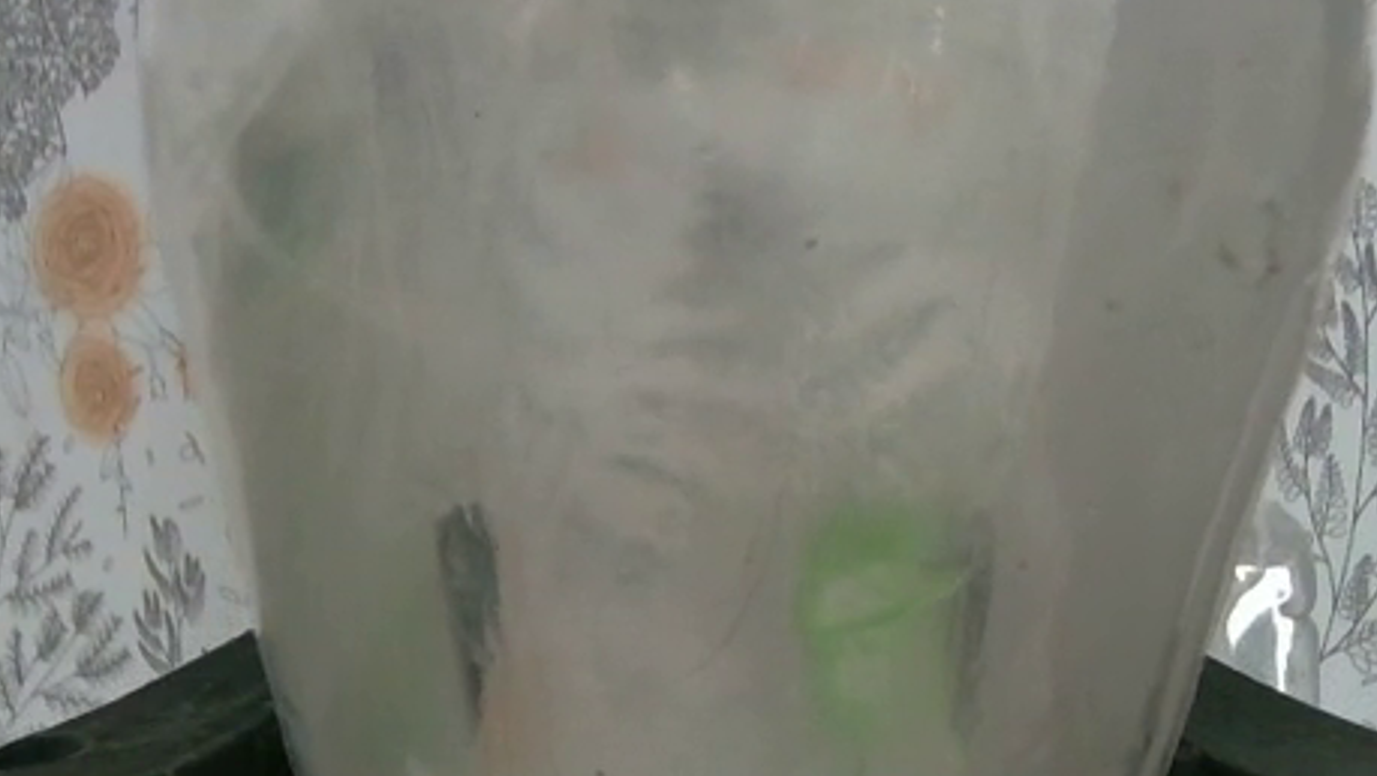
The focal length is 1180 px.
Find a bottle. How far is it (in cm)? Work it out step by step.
Pixel: (759, 112)
Edge pixels: (208, 381), (1291, 381)
Apparent size = 1291 - 208 = 1083 px
Actual size ≈ 28.0 cm
Distance from the camera = focal length * actual size / apparent size = 1180 * 28.0 / 1083 = 30.5 cm
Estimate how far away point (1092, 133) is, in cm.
26.8
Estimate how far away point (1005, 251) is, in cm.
27.3
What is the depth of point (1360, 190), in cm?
25.3
